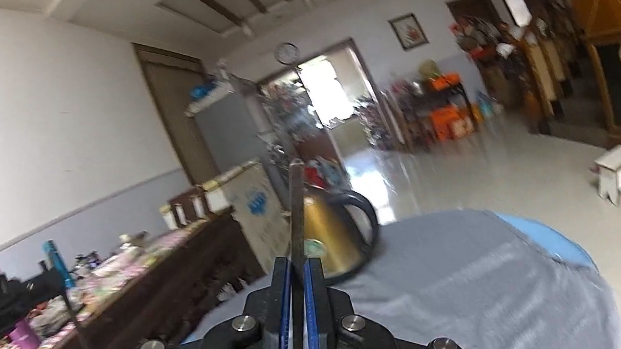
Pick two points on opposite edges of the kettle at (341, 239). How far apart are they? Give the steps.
True size ≈ 20.1 cm
Edges: (341, 190), (341, 280)
Size in the image = 280 - 190 = 90 px
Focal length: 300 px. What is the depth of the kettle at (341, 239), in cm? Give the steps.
Distance = focal length * true size / size in the image = 300 * 20.1 / 90 = 67.0 cm
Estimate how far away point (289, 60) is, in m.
4.564
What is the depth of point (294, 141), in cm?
481.5
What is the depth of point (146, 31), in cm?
260.8
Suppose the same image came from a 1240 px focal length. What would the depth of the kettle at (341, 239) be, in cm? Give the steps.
Distance = focal length * true size / size in the image = 1240 * 20.1 / 90 = 276.9 cm
